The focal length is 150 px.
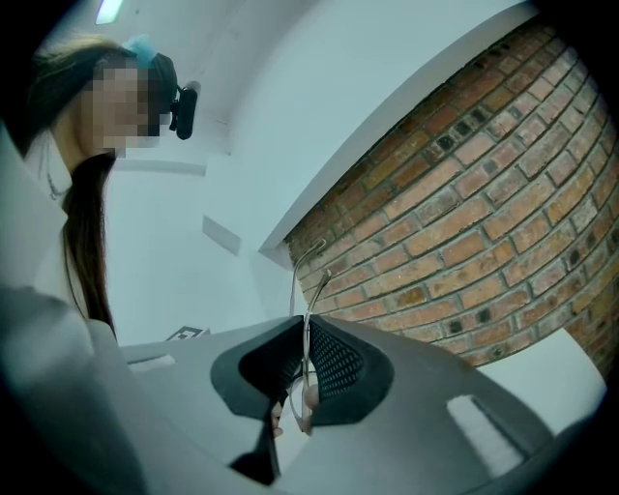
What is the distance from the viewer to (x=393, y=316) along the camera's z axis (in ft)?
1.21

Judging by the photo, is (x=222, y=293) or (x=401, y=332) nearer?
(x=401, y=332)

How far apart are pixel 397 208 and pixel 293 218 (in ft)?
1.16

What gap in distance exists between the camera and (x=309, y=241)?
61.7 centimetres

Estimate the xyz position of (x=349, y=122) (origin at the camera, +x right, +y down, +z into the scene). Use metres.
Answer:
(0.090, -0.292, 0.281)

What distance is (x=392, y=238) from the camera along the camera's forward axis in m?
0.38

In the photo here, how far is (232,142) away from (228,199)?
595 millimetres

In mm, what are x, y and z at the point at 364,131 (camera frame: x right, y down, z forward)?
(129, -279, 296)

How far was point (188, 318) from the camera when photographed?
44.2 centimetres

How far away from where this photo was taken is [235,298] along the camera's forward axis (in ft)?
1.87

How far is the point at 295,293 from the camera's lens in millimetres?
653

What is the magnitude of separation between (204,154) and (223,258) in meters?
0.81

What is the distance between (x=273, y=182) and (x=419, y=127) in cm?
50.9

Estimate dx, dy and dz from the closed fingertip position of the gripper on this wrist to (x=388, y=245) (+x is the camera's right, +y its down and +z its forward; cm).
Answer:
(22.3, -5.3, 27.9)

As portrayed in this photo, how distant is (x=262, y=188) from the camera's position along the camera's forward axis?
56.6 cm

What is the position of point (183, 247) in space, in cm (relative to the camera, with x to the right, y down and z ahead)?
(-60.0, 0.9, 55.4)

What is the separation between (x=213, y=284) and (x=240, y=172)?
2.074 feet

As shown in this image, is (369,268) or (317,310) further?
(317,310)

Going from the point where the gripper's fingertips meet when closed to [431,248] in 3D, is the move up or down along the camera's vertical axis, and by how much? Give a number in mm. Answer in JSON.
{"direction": "up", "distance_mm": 44}

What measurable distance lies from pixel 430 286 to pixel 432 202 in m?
0.21

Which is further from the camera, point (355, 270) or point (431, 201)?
point (355, 270)

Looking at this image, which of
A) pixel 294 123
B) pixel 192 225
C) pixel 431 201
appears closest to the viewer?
pixel 431 201

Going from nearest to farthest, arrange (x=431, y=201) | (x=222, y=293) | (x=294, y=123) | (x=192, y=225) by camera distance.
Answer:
(x=431, y=201)
(x=294, y=123)
(x=222, y=293)
(x=192, y=225)

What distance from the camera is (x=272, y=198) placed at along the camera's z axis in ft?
1.70

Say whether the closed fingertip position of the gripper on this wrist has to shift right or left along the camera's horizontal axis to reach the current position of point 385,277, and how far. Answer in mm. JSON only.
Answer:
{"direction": "right", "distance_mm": 219}

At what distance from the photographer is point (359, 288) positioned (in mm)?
451

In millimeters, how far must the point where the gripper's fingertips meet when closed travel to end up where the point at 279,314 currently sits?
543
